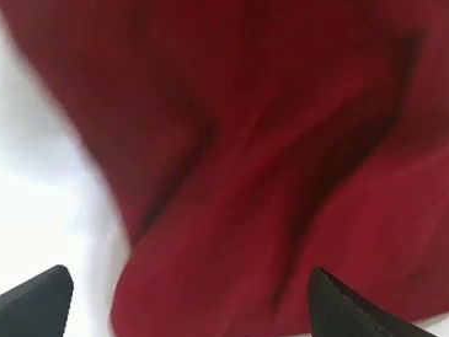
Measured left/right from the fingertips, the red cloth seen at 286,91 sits 0.04 m right.
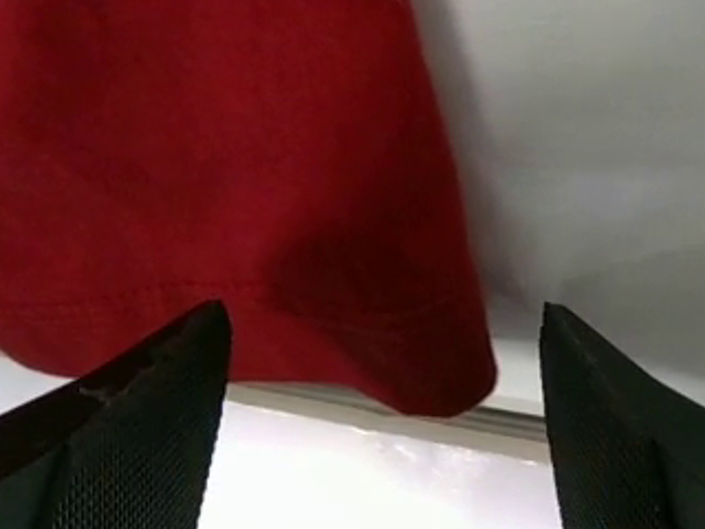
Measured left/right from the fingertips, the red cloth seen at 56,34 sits 0.05 m left.
